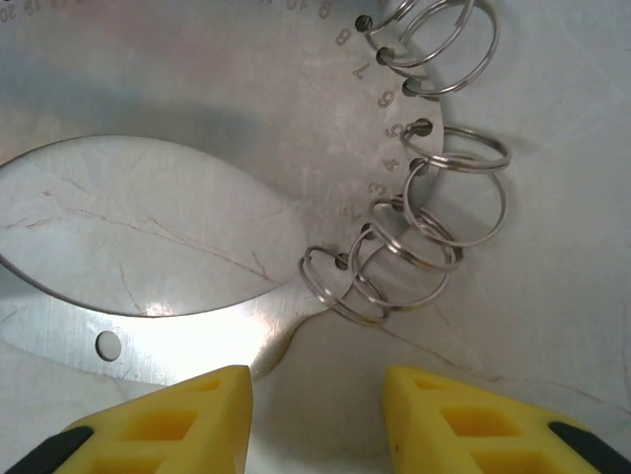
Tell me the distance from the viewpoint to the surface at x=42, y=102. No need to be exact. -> 12 centimeters
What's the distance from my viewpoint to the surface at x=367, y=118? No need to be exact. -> 9 centimeters
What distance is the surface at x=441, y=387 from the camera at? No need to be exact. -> 8 centimeters
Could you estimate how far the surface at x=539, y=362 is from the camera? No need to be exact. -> 9 centimeters
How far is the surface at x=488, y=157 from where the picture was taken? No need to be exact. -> 9 centimeters
